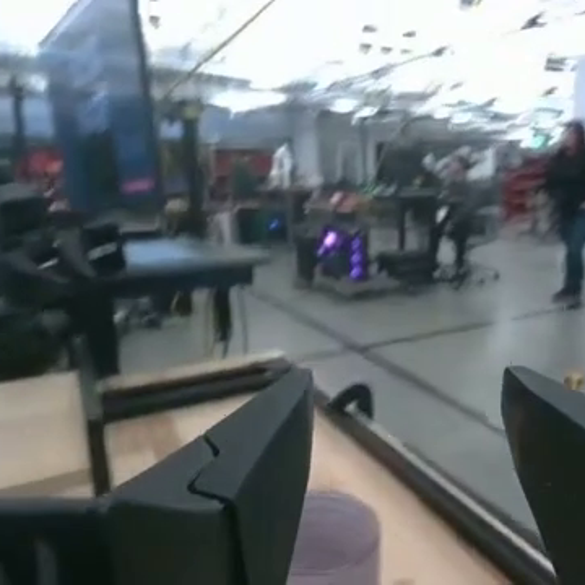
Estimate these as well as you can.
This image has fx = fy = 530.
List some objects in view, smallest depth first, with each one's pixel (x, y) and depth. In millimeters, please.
1. purple cup: [338, 537], 345 mm
2. large black monitor: [95, 64], 1026 mm
3. computer with purple lights: [340, 252], 4951 mm
4. black standing desk: [407, 200], 5180 mm
5. black computer monitor: [402, 164], 5183 mm
6. office chair: [480, 223], 5561 mm

